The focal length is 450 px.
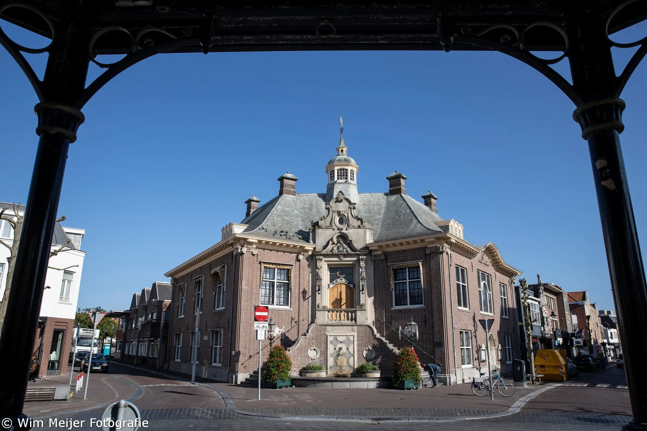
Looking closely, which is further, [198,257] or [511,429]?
[198,257]

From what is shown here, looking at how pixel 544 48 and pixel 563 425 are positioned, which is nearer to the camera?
pixel 544 48

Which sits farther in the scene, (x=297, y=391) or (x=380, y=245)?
(x=380, y=245)

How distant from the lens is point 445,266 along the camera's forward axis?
23.7 meters

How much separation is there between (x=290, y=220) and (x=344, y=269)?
4941mm

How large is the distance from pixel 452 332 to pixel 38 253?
22010 mm

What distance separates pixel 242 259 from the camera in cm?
2445

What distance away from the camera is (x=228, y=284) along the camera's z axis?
25.6 m

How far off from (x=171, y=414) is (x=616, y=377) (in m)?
31.6

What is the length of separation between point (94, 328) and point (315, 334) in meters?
11.4

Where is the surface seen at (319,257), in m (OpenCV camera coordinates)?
(-0.21, 2.41, 25.98)

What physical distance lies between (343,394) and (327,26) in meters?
15.9

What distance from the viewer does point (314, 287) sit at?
25781 millimetres

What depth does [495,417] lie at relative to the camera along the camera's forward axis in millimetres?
12805

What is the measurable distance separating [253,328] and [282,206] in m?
8.71

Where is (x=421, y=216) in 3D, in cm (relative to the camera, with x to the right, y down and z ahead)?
(591, 8, 2731)

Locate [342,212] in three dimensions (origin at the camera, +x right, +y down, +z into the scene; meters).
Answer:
(1.10, -0.19, 26.53)

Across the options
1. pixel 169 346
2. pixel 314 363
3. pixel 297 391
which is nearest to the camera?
pixel 297 391

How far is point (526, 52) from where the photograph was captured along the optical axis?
4230 millimetres

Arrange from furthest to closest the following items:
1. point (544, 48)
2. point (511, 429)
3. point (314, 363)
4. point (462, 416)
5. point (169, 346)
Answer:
point (169, 346), point (314, 363), point (462, 416), point (511, 429), point (544, 48)

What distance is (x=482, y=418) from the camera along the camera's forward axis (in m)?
12.5

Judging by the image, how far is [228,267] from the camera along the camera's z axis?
84.9 ft

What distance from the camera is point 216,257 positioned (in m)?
27.8
